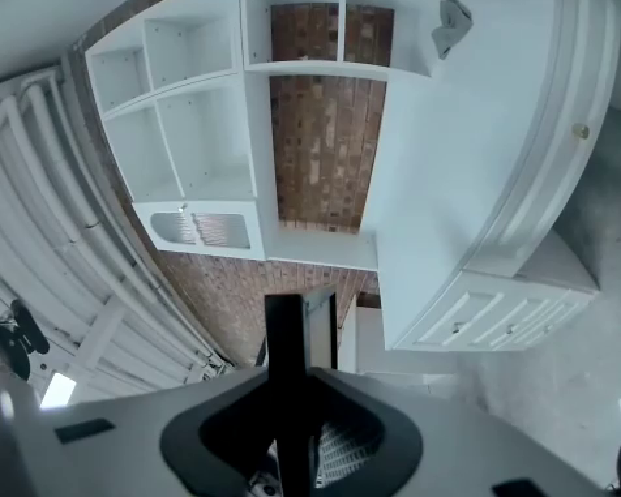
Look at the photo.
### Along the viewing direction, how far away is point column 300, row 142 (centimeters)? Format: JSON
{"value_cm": 63.1}

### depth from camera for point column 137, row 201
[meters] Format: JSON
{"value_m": 0.538}

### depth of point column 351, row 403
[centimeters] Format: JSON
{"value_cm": 6.2}

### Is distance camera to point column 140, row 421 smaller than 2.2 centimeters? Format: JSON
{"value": false}

